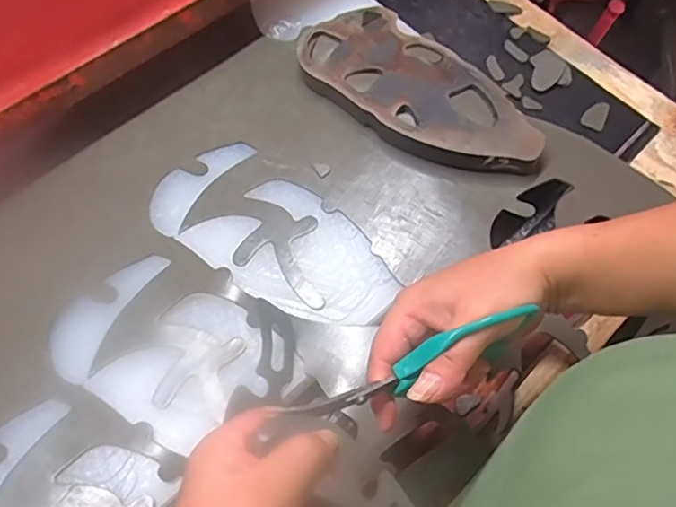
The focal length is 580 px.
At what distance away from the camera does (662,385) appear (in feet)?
0.800

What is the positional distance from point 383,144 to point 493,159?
0.101 m

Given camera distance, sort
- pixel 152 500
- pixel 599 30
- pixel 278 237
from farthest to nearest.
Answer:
pixel 599 30
pixel 278 237
pixel 152 500

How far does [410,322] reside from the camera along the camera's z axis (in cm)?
33.3

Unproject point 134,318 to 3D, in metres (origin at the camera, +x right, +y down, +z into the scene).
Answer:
(-0.154, 0.049, 0.454)

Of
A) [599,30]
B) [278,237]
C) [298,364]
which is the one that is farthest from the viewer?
[599,30]

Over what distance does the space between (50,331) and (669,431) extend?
41.7 cm

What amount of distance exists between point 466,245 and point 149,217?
265mm

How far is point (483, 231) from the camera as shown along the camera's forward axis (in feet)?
1.599

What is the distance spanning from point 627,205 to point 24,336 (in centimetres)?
50.5

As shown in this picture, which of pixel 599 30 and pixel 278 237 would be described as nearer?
pixel 278 237

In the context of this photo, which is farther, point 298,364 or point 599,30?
point 599,30

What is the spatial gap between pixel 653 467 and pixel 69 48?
1.598 ft

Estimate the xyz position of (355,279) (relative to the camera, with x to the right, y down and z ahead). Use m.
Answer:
(0.015, 0.021, 0.473)

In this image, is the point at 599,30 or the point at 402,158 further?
the point at 599,30

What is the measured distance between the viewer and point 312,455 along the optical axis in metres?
0.282

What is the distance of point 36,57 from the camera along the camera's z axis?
18.24 inches

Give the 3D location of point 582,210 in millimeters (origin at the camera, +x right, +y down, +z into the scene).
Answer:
(212, -37, 491)

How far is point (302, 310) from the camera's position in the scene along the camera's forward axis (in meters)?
0.459

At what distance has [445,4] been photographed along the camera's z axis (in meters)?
0.689

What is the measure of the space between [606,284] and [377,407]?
153 millimetres

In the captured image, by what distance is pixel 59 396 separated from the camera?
0.432 m

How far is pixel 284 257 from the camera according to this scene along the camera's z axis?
18.98 inches
